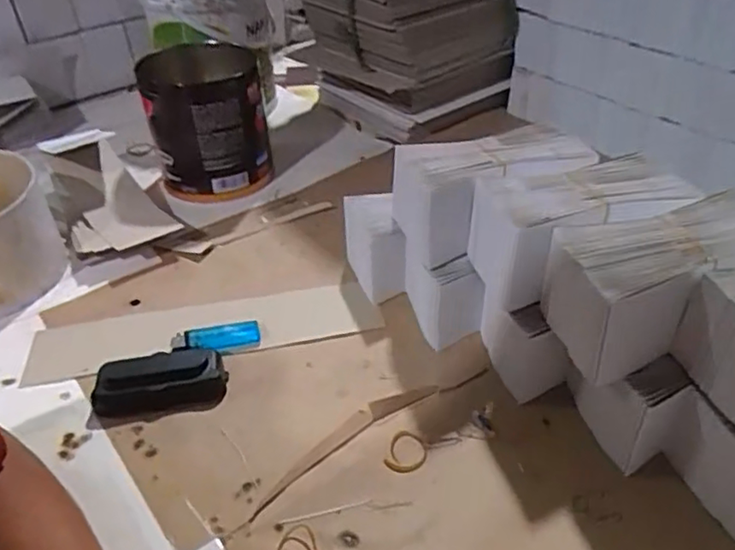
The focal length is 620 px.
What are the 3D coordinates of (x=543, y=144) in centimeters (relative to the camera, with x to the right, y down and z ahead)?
(15.9, -11.8, 56.2)

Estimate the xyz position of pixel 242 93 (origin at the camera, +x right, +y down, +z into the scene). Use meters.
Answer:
(-0.149, -0.216, 0.741)

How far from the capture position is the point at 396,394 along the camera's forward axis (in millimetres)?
520

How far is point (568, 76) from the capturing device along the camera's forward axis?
860 millimetres

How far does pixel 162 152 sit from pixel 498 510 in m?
0.583

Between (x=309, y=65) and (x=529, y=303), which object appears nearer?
(x=529, y=303)

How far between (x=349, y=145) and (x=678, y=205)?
521mm

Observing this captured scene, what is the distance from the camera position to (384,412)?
1.669 feet

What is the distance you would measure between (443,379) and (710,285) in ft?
0.741

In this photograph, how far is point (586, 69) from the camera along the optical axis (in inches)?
32.96

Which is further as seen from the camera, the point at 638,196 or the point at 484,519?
the point at 638,196

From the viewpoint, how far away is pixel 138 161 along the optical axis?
89.4 centimetres

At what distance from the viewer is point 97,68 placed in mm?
1051

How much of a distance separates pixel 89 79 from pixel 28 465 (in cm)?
80.9

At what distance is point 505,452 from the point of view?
478 mm

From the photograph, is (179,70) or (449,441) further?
(179,70)

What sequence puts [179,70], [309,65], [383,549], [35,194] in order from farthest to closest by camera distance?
1. [309,65]
2. [179,70]
3. [35,194]
4. [383,549]

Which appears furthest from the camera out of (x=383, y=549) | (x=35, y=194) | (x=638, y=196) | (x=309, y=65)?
(x=309, y=65)

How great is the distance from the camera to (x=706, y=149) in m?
0.749

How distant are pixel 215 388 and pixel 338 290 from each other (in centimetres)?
17.0

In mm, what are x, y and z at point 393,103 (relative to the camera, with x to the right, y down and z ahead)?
(37, -245, 892)

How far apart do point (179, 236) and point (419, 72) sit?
0.389m

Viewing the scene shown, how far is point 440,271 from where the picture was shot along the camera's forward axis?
54.7 centimetres
